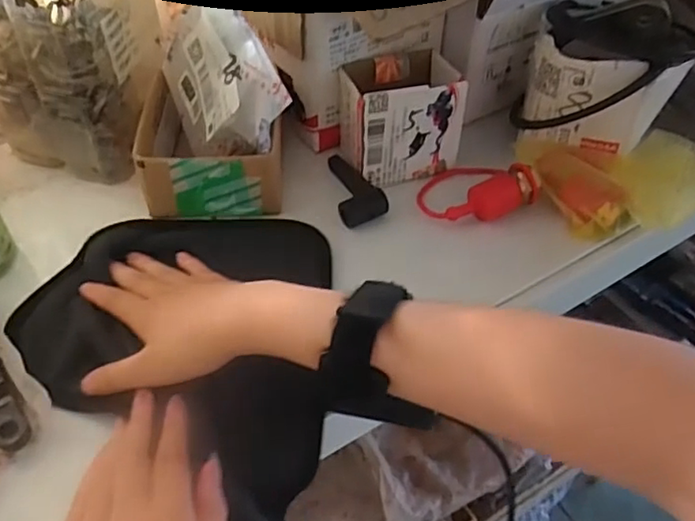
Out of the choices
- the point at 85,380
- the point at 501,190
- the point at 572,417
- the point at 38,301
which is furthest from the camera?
the point at 501,190

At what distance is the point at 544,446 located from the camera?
245 mm

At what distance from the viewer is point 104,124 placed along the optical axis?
0.46 metres

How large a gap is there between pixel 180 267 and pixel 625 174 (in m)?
0.35

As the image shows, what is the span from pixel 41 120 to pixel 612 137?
448 millimetres

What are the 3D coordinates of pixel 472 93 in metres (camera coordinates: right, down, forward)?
(0.109, -0.145, 0.532)

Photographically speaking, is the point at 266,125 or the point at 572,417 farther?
the point at 266,125

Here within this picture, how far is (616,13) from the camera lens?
449 mm

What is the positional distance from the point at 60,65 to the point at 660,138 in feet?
1.49

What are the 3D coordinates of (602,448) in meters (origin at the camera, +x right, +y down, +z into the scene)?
(0.095, 0.070, 0.229)

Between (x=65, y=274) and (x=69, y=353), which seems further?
(x=65, y=274)

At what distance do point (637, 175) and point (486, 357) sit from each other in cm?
28.8

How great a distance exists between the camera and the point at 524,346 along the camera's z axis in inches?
9.79

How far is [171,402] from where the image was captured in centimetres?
35.1

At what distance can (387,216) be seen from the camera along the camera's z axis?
1.568 ft

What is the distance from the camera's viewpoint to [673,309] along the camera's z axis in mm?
822

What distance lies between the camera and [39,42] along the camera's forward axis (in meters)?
0.41

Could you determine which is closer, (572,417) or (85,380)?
(572,417)

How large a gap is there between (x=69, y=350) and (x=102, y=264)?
73 mm

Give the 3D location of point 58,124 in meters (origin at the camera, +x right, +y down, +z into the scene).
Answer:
(-0.226, -0.107, 0.472)

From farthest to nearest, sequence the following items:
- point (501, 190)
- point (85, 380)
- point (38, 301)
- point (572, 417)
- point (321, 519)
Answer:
point (321, 519) → point (501, 190) → point (38, 301) → point (85, 380) → point (572, 417)

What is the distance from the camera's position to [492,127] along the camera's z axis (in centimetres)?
52.7
